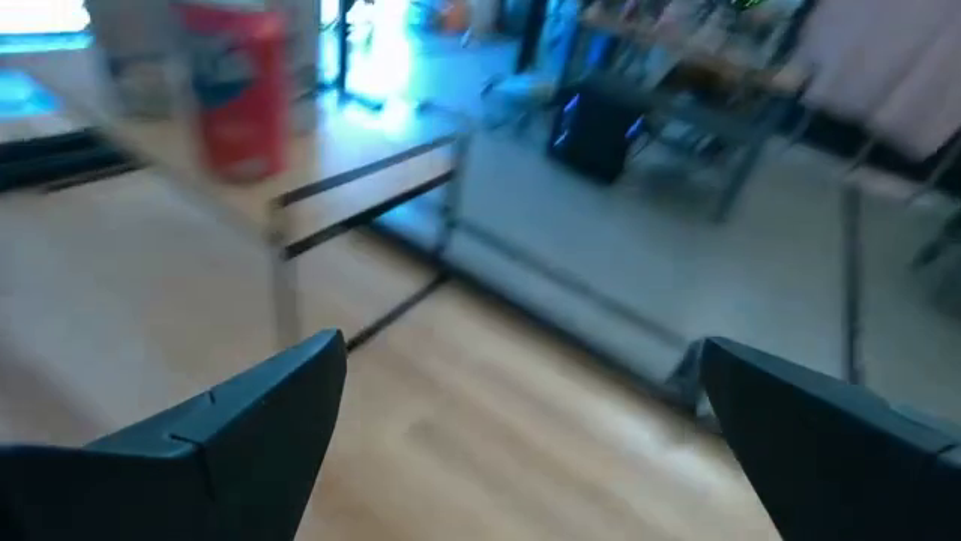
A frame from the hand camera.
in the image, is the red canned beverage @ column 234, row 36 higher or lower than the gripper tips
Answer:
Higher
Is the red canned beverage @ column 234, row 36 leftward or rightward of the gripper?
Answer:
Left
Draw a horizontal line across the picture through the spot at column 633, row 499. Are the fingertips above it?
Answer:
Yes
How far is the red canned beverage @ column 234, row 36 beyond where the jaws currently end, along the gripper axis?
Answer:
Approximately 23.9 centimetres
